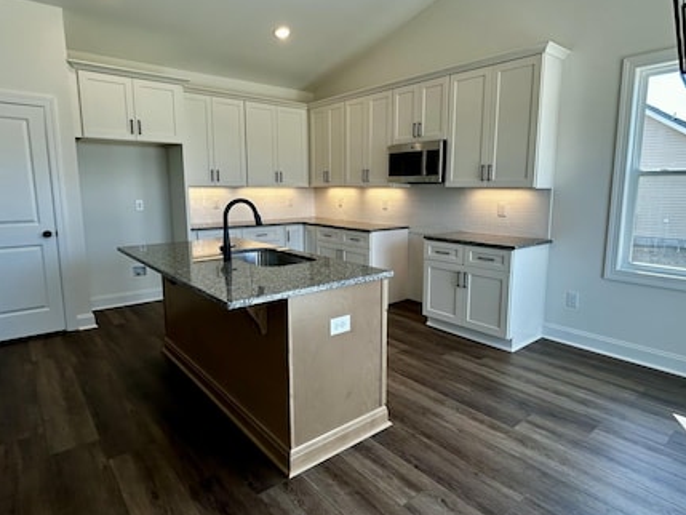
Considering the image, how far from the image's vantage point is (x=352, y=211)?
5.68m

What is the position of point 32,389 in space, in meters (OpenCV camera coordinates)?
(-2.10, 0.89, 2.98)

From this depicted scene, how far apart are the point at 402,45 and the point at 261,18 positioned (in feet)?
5.13

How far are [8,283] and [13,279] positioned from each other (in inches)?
2.0

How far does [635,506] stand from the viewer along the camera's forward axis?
184cm

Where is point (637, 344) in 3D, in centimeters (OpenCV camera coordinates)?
(230, 67, 325)

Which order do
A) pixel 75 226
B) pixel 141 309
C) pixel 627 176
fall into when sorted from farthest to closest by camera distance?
1. pixel 141 309
2. pixel 75 226
3. pixel 627 176

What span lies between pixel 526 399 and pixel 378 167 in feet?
9.53

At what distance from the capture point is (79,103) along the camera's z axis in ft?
13.1

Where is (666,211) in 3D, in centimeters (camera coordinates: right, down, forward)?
(243, -34, 311)

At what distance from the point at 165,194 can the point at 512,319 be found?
13.1 feet

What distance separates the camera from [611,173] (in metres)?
3.27

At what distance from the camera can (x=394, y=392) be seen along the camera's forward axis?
285 centimetres

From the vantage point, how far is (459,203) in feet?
14.4

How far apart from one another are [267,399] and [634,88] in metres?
3.34

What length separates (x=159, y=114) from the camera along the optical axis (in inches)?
174

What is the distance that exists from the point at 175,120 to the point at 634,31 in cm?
418

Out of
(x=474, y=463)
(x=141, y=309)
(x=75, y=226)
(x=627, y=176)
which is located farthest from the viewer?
(x=141, y=309)

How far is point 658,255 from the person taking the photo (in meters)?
3.18

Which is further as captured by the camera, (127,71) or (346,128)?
(346,128)

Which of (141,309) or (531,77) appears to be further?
(141,309)

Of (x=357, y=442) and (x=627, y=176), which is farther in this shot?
(x=627, y=176)

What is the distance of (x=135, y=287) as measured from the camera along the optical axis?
16.4 feet
